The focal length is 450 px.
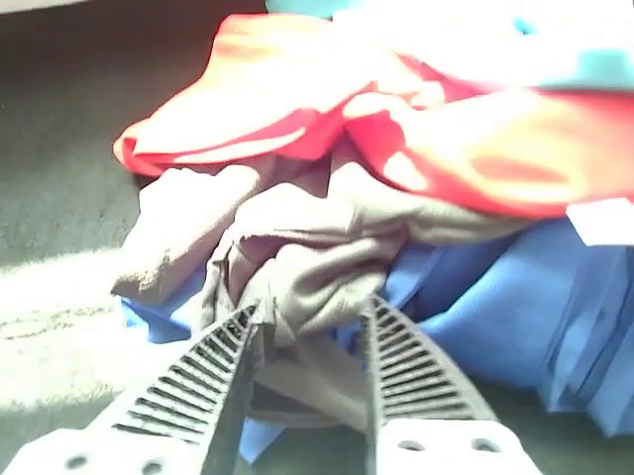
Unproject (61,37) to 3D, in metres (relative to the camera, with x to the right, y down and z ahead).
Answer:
(-0.200, -0.159, 0.370)

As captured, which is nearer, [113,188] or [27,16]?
[113,188]

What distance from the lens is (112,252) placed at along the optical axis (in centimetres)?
23.6

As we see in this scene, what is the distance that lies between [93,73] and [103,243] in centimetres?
16.7

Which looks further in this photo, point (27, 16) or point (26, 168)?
point (27, 16)

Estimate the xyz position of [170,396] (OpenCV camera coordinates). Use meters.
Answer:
(-0.026, 0.032, 0.088)

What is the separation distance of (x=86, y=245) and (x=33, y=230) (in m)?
0.04

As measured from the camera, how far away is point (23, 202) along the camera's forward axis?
0.26m

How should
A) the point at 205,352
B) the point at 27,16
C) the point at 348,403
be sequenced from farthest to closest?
1. the point at 27,16
2. the point at 348,403
3. the point at 205,352

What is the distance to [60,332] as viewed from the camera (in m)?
0.21

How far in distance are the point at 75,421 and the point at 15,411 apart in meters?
0.03

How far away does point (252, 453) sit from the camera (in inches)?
7.22

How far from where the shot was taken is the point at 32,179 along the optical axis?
0.899 ft

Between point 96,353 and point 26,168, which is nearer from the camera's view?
point 96,353

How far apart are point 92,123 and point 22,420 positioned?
192 millimetres

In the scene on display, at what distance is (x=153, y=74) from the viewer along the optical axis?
1.086 ft

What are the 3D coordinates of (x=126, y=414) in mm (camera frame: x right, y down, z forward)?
(-32, 33, 81)

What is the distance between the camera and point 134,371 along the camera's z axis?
19.9cm

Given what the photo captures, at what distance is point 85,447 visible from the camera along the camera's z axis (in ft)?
0.23

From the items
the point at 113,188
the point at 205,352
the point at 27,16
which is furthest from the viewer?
the point at 27,16

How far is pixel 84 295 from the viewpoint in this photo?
221 millimetres

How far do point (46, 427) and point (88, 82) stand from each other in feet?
0.80

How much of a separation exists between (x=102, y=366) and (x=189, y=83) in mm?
204
